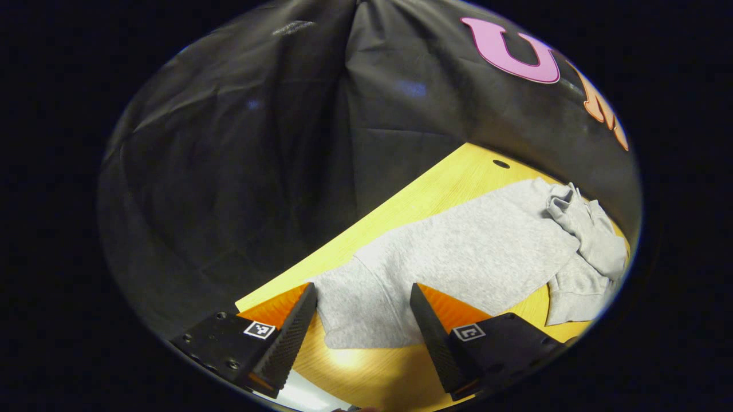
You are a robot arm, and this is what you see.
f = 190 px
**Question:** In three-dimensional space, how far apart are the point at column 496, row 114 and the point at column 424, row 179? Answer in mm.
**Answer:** About 397 millimeters

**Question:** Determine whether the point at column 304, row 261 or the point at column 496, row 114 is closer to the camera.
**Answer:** The point at column 304, row 261

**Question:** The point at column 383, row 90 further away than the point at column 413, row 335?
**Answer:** Yes

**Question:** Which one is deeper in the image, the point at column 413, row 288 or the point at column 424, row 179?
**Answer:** The point at column 424, row 179

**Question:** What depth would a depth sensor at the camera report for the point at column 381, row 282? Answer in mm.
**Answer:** About 139 millimeters

